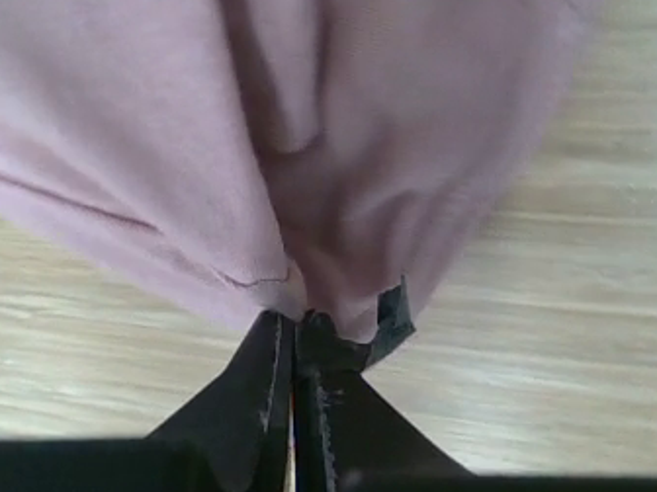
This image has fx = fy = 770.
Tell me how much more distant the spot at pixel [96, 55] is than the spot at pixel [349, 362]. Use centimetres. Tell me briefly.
4.4 centimeters.
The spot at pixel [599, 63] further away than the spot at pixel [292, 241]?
No
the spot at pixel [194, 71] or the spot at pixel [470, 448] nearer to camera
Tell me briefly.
Looks like the spot at pixel [194, 71].
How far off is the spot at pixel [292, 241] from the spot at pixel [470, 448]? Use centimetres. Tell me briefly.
Around 6.9 centimeters, point to point.
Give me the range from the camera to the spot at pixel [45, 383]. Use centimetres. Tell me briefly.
22.3 centimeters or so.
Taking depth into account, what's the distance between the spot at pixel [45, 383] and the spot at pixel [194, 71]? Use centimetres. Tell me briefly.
Somewhere around 11.6 centimeters.
